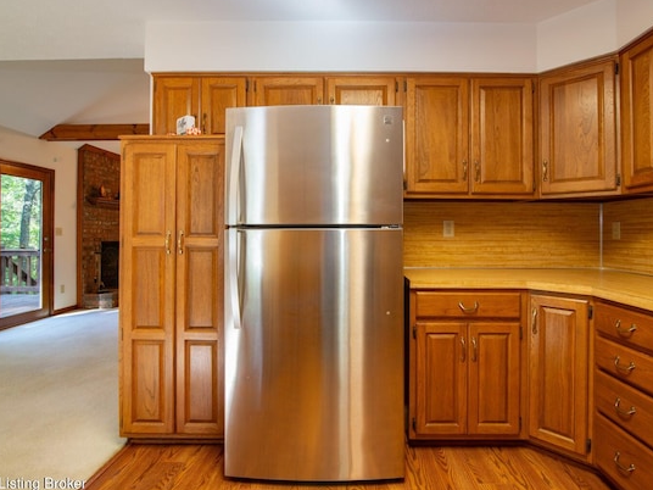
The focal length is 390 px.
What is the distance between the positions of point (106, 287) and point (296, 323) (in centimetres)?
601

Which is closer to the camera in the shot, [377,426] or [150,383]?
[377,426]

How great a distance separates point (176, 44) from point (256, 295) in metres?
1.69

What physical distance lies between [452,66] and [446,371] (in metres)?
1.75

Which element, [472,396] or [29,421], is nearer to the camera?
[472,396]

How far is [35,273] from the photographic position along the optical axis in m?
5.27

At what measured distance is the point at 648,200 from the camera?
7.20ft

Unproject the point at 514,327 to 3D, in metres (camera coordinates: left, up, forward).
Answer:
(-0.97, -0.42, 1.97)

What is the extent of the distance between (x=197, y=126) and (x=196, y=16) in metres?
0.63

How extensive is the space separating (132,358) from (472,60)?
2.55 metres

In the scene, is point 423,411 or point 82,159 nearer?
point 423,411

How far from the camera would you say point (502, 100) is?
7.54 ft

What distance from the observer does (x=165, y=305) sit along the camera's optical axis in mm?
2053

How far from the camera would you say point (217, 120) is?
2381 millimetres

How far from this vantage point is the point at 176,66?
7.84 feet

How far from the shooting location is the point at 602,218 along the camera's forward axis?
8.35ft

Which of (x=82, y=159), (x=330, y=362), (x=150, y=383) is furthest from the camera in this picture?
(x=82, y=159)

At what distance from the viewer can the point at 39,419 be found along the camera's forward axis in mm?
2448

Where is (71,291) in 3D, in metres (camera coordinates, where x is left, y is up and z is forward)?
(3.77, -0.70, 5.88)

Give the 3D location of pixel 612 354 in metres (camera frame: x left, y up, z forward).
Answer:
(-1.24, -0.47, 1.65)

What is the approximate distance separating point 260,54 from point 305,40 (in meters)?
0.28

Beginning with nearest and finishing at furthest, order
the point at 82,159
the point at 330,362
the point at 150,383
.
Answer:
the point at 330,362, the point at 150,383, the point at 82,159

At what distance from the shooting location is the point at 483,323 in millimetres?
1979
